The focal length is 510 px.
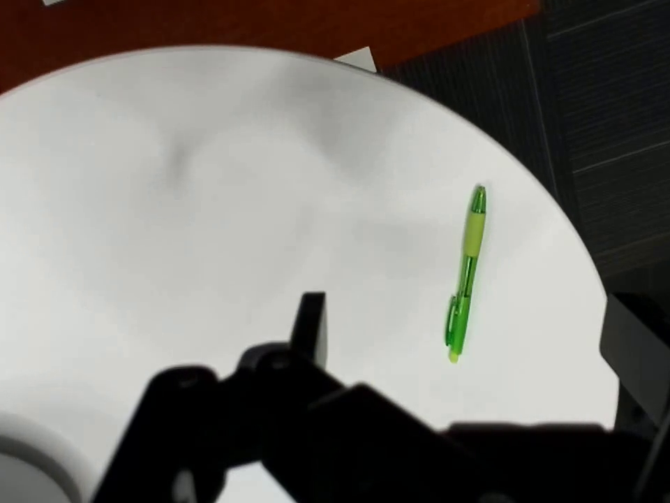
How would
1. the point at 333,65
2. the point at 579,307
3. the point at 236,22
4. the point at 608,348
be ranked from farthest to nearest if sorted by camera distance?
1. the point at 236,22
2. the point at 579,307
3. the point at 333,65
4. the point at 608,348

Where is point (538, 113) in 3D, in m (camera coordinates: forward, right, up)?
(1.127, 0.458, 0.310)

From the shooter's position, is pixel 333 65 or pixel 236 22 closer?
pixel 333 65

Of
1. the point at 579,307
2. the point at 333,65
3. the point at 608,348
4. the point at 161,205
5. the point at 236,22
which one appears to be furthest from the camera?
the point at 236,22

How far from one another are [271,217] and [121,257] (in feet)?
0.354

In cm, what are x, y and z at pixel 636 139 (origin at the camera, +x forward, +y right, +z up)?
(115.0, 70.0, 26.1)

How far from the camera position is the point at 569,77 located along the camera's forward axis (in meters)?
1.099

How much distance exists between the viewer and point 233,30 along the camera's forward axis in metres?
1.025

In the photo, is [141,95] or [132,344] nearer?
[141,95]

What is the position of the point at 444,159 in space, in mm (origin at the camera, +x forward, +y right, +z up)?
(339, 73, 61)

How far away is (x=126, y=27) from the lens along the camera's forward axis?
1.020m

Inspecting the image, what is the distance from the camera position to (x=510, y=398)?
416 millimetres

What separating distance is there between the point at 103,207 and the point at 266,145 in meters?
0.118

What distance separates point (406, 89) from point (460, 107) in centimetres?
86.0

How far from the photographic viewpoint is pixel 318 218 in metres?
0.355

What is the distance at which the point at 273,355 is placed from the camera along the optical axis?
0.384ft

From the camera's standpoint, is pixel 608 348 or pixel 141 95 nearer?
pixel 608 348

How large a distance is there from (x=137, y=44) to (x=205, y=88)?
0.831m

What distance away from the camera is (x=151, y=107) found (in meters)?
0.327

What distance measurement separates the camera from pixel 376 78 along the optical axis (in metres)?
0.319

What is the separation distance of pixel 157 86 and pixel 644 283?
1367 millimetres

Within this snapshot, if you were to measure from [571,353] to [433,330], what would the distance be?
0.385 ft

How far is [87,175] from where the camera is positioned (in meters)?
0.344
